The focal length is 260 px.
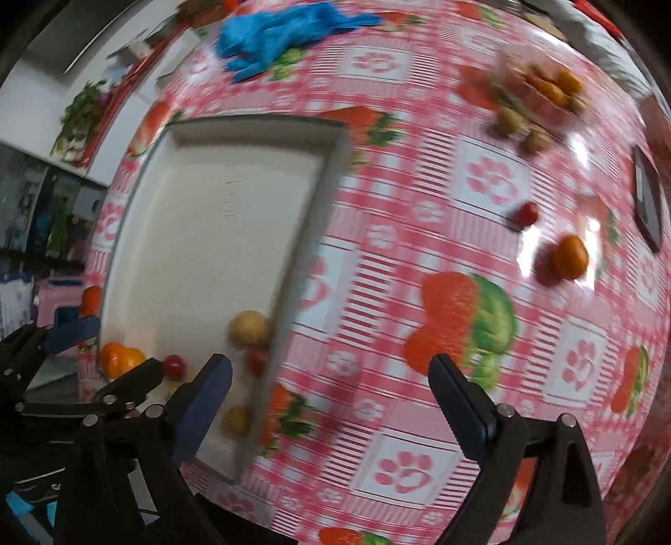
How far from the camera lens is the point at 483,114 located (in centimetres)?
17.1

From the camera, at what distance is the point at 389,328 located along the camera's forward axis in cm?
17.6

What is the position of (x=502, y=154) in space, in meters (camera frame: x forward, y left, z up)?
(0.166, -0.152, 0.116)

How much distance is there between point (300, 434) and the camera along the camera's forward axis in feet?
0.596

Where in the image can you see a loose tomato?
[526,212]

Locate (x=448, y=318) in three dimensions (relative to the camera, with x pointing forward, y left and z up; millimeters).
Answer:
(168, -84, -23)

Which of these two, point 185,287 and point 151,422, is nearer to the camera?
point 151,422

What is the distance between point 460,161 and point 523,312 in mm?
130

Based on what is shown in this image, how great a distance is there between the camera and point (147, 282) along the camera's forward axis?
22.3cm

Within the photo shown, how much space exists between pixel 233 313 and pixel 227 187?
11.3 cm

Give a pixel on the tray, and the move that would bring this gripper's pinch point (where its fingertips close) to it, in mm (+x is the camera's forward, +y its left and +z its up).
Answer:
[209, 209], offset (82, 111, 107)

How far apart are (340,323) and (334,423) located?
79 millimetres

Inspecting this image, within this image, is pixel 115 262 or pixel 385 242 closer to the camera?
pixel 385 242

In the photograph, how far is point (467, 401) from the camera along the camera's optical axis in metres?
0.073

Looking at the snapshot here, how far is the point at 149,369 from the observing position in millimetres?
118

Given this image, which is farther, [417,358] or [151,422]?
[417,358]

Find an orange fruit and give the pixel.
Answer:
(569, 257)

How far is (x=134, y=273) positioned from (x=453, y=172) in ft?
1.089

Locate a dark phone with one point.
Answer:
(647, 201)

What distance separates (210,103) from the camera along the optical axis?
23.5 cm

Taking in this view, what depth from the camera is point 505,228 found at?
0.536 feet
